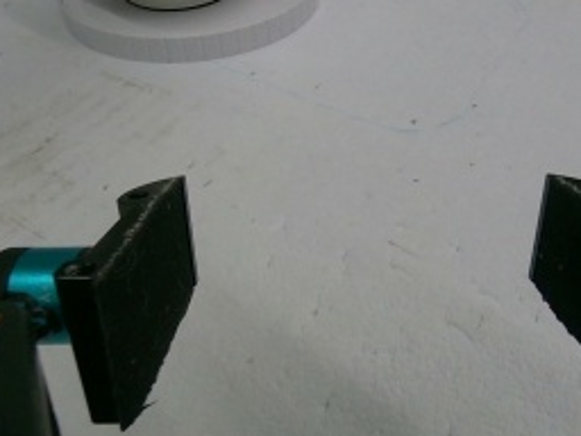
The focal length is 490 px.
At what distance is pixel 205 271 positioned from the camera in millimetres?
185

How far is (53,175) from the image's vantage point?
22.4 centimetres

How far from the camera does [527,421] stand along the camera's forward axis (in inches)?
5.59

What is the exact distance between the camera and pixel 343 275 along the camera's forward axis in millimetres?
181

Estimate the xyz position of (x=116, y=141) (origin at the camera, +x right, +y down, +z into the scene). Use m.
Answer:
(-0.081, -0.036, 0.239)

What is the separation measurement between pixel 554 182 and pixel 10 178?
0.714 ft

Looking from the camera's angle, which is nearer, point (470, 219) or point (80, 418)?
point (80, 418)

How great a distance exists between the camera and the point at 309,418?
0.482 feet

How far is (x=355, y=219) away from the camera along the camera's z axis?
199 mm

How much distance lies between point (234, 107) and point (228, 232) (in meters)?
0.08

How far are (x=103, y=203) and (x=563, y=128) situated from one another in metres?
0.21

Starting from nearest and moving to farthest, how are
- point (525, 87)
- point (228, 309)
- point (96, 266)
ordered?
point (96, 266) → point (228, 309) → point (525, 87)

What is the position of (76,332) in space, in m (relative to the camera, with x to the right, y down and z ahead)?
(-0.033, 0.018, 0.077)

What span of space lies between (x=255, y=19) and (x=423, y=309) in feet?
0.66

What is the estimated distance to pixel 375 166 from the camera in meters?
0.22

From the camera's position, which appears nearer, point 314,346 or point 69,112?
point 314,346

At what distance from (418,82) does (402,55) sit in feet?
0.09

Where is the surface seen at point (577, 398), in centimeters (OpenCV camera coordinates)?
(9.0, 5.6, 14.6)

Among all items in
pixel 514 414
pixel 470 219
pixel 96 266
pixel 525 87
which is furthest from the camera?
pixel 525 87

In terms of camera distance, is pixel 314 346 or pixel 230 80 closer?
pixel 314 346

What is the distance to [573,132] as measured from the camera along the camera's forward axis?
0.746 ft

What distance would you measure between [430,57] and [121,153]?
174mm

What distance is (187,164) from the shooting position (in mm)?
225
